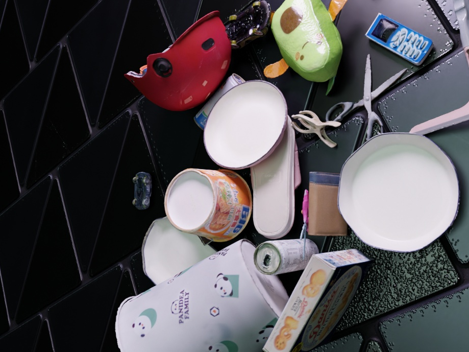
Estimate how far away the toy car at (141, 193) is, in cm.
113.4
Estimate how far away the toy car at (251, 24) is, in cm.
99.2
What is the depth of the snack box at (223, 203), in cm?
99.9
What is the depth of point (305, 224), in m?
0.84
